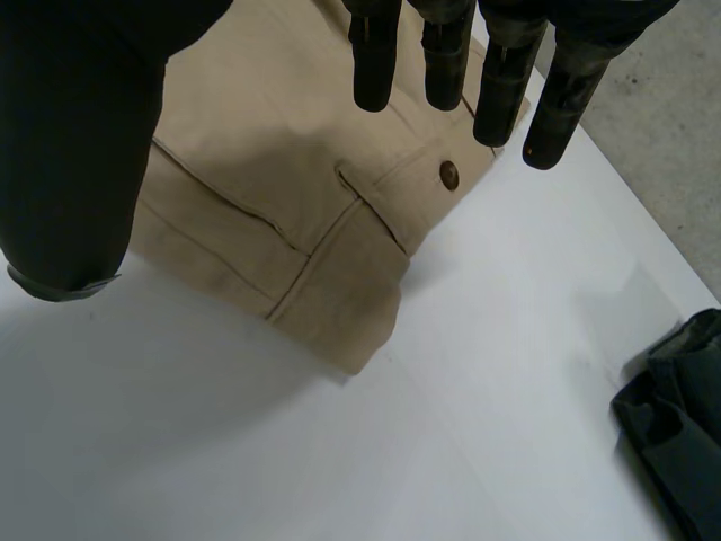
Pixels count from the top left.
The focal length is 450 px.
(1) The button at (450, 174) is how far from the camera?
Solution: The camera is 29.4 cm from the button at (450, 174).
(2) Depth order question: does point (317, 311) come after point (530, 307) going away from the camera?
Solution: Nope.
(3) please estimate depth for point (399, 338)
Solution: Point (399, 338) sits about 20.5 cm away.
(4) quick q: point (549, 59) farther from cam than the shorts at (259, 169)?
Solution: Yep.
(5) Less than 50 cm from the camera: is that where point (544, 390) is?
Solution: Yep.
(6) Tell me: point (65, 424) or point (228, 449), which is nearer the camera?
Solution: The closer one is point (65, 424).
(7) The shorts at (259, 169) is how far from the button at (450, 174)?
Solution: About 14.4 cm, straight-line.
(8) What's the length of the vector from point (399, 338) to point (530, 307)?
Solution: 12.1 cm or so.
